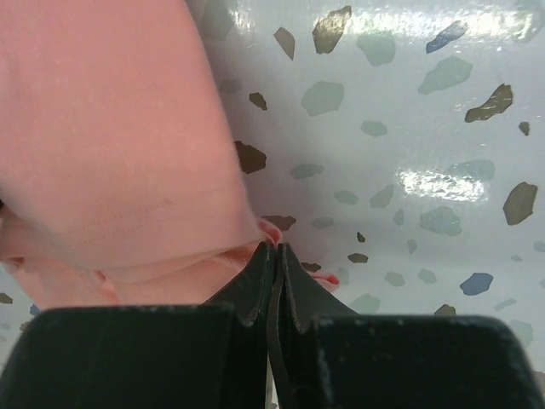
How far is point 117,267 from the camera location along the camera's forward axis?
0.159 metres

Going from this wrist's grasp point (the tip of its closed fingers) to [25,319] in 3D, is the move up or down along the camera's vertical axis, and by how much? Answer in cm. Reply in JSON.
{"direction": "down", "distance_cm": 7.2}

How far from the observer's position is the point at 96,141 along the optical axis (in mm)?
145

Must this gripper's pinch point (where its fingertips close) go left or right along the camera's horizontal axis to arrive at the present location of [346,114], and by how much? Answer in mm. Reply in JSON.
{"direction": "right", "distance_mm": 32}

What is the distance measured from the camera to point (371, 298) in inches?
7.36

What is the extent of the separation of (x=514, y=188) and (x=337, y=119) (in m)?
0.085

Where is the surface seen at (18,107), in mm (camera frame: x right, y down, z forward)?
(-114, -44, 144)

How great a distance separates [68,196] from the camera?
5.96 inches

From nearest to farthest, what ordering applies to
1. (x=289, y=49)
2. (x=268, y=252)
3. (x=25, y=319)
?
(x=268, y=252)
(x=289, y=49)
(x=25, y=319)

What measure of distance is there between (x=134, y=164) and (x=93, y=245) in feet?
0.149

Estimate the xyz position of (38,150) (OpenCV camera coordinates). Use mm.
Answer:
(-107, -26, 147)

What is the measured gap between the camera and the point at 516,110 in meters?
0.137

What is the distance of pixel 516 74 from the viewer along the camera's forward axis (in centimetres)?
13.2

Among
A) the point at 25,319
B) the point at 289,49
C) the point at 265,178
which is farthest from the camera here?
the point at 25,319

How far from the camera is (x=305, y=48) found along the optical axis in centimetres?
14.6

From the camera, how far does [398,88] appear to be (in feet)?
0.471

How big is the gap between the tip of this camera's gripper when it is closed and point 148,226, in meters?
0.058

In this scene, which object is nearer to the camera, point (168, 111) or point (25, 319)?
point (168, 111)

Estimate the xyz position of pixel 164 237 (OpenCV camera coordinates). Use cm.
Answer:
(-5.1, 1.2, 15.0)

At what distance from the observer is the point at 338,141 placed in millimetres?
158

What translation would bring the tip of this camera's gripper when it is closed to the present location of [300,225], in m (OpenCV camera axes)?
(0.013, -0.010, 0.030)

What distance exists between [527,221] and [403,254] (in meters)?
0.057

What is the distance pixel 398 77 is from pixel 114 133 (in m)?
0.124

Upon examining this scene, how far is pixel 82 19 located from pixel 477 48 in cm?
16.1

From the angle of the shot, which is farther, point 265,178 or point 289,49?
point 265,178

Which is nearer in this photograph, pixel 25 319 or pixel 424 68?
pixel 424 68

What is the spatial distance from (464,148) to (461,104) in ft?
0.063
